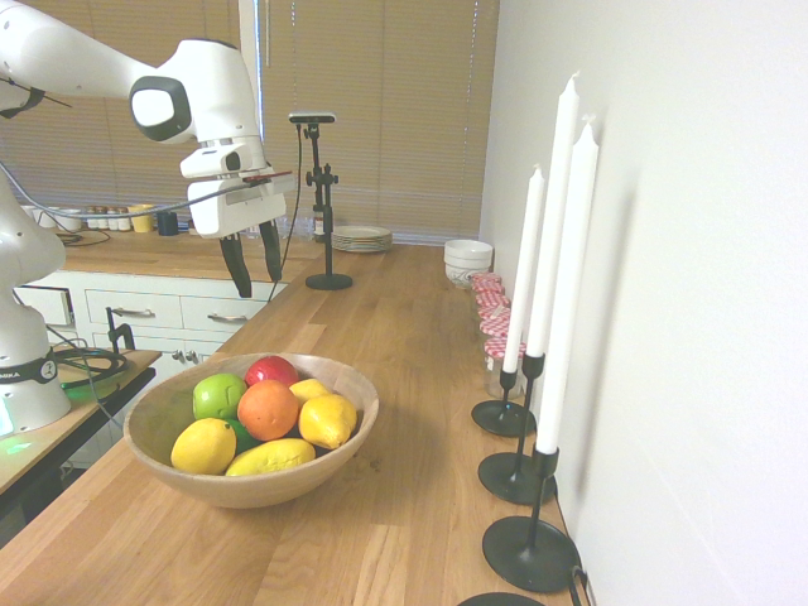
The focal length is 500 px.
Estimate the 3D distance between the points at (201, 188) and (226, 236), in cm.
7.8
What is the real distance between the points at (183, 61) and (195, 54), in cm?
2.2
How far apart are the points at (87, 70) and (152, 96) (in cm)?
18.6
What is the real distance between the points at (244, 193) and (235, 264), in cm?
10.7
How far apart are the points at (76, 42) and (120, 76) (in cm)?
7.1
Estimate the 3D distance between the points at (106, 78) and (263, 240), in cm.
35.7
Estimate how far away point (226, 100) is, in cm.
68.2
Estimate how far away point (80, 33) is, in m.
0.762
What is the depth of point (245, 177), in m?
0.728
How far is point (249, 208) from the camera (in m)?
0.747
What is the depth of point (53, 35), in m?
0.730
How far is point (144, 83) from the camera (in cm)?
68.9
